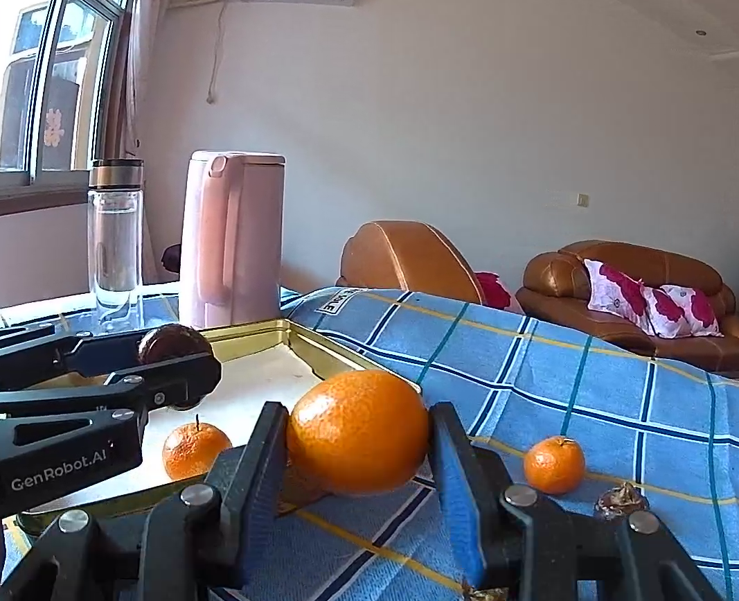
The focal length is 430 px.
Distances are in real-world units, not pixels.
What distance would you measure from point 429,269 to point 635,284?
164.2 cm

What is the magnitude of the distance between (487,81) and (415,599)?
2.819 metres

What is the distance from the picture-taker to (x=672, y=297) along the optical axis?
2.312 meters

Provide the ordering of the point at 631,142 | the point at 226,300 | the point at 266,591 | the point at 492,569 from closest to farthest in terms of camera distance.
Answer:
1. the point at 492,569
2. the point at 266,591
3. the point at 226,300
4. the point at 631,142

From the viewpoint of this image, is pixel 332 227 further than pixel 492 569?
Yes

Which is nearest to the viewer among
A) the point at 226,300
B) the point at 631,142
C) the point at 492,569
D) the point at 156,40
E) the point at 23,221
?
the point at 492,569

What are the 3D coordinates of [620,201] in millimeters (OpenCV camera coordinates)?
(1851, -728, 2687)

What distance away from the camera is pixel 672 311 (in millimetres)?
2151

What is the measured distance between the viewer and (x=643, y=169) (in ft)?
8.657

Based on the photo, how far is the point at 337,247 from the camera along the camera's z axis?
2.615 meters

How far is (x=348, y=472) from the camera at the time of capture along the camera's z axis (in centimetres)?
9.9

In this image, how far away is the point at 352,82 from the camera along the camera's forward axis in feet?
7.688

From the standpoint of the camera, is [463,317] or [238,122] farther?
[238,122]

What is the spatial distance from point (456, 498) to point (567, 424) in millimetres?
326

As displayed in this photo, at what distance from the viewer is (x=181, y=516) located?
0.216 feet

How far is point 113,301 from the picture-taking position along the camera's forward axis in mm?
405

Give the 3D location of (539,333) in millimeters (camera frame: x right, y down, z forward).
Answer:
(190, 37, 448)

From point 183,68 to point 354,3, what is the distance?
114.2 cm

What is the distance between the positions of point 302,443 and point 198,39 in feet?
9.313

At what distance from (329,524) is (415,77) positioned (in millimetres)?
2635

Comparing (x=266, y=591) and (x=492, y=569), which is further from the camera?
(x=266, y=591)

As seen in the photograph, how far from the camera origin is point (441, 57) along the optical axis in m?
2.341

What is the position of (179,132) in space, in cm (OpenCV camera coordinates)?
(-117.5, -105.1, 230.8)
